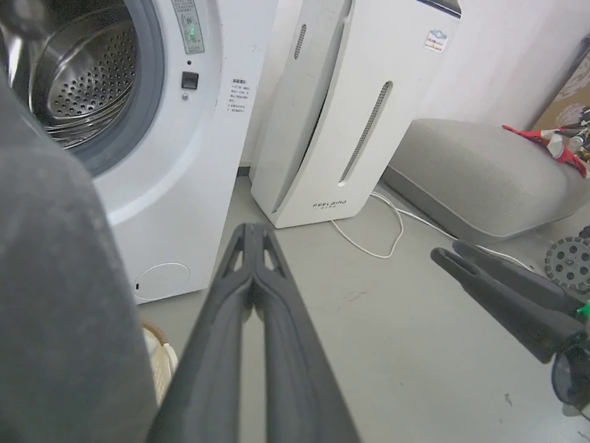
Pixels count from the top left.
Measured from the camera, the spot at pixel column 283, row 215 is 93.0 centimeters away.
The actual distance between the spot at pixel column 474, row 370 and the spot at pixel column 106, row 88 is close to 109.4 centimeters.
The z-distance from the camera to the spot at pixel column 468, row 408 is 69.2 centimeters.
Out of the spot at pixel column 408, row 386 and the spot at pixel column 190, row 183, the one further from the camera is the spot at pixel column 408, row 386.
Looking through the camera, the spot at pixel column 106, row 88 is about 60.1 centimeters away.
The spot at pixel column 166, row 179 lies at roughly 44.6 centimeters from the camera.
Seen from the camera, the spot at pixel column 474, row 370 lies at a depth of 78.3 centimeters.
